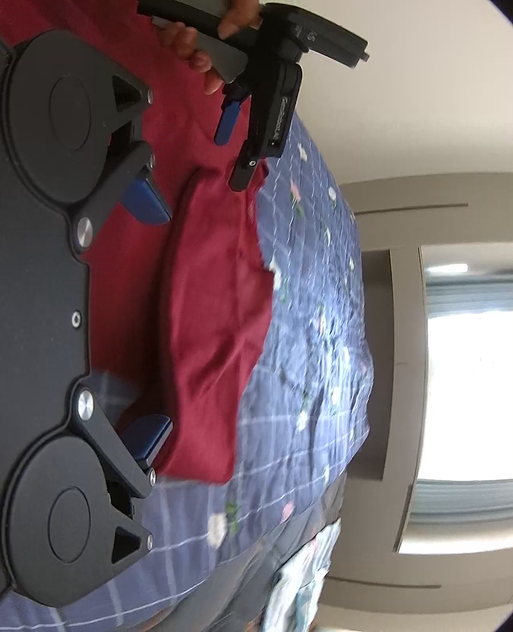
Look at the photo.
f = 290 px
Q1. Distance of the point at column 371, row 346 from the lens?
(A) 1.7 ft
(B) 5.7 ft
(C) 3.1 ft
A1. (B)

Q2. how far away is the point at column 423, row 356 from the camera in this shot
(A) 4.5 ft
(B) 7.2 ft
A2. (A)

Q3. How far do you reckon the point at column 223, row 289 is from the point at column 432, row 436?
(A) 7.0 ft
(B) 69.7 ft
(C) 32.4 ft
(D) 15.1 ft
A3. (A)

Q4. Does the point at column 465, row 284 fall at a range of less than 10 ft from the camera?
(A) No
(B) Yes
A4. (B)

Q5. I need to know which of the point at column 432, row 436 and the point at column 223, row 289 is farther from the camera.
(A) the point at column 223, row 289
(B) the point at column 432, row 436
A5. (B)

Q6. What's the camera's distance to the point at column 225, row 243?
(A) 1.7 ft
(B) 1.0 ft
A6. (B)

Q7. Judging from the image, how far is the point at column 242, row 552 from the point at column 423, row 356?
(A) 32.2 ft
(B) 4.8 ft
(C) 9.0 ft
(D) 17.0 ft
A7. (B)

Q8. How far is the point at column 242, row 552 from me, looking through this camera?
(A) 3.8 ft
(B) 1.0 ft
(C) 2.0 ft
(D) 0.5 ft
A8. (B)

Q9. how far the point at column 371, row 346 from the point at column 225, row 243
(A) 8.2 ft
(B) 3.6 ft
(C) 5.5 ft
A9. (C)

